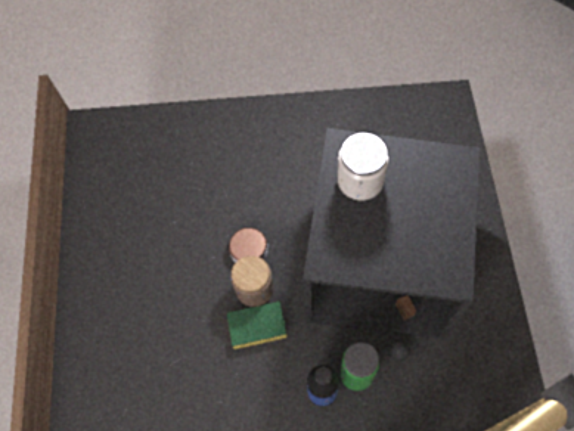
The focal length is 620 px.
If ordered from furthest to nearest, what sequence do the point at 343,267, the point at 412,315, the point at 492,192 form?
the point at 492,192 > the point at 412,315 > the point at 343,267

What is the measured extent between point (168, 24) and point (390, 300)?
1895mm

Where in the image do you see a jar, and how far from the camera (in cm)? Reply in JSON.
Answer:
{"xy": [359, 366], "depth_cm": 114.2}

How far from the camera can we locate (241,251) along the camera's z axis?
1379mm

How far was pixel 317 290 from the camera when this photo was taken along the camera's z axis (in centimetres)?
135.5

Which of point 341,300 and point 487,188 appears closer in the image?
point 341,300

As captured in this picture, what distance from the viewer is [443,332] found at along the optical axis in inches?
49.45

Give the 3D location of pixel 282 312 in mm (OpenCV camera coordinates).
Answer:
(-9, 211, 1352)

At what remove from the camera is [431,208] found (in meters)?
1.129

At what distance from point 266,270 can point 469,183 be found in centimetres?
44.8

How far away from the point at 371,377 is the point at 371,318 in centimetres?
19.0

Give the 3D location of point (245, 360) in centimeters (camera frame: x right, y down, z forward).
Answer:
(-8.6, 30.7, 131.1)

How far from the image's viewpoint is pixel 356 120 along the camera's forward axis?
1.554m

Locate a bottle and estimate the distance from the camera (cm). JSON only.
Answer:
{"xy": [322, 385], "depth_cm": 112.6}

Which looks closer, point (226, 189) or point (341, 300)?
point (341, 300)

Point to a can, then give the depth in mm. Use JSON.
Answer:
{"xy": [248, 244], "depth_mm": 1386}

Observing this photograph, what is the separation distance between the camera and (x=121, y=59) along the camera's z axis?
269.4 cm

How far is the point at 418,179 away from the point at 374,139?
13.9cm

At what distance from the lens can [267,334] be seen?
130.5 centimetres

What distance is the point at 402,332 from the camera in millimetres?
1305

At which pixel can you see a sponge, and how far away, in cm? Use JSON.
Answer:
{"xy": [256, 325], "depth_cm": 131.4}
